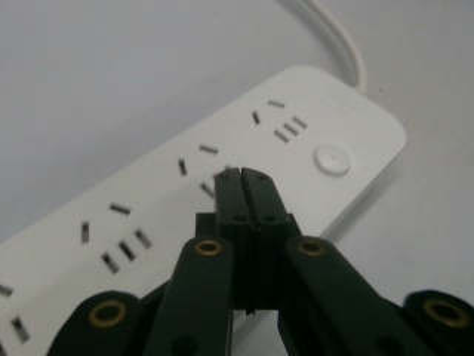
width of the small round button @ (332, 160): 1.4 centimeters.
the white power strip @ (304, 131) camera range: 13.8 centimeters.
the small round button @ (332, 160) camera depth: 12.8 centimeters.
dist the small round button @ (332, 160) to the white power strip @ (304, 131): 1.9 centimeters.
